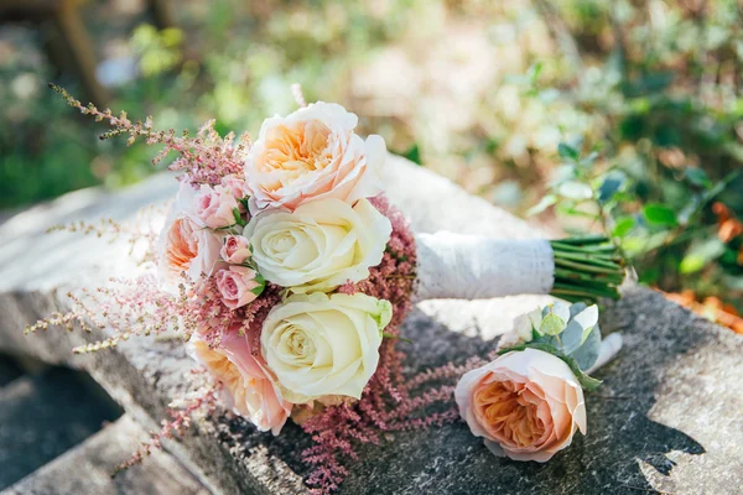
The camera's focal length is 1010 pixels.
**Question:** What's the physical length of the peach rose at pixel [312, 160]? Tell me briefly.
**Answer:** It's about 3.1 inches long.

**Question:** Looking at the bouquet stem bundle, how wide is it? Tell me briefly.
**Answer:** My estimate is 1.7 inches.

**Question:** What's the physical length of the cream white rose at pixel [318, 244]? Tell me briefly.
**Answer:** close to 3.0 inches

**Question:** How wide is the white ribbon wrap, for grasping purposes? Tell me briefly.
**Answer:** I'd put it at 1.6 inches.

**Question:** Work out whether the pink astilbe sprig at pixel [188, 149] or the white ribbon wrap is the more distant one. Tell me briefly.
**Answer:** It would be the white ribbon wrap.

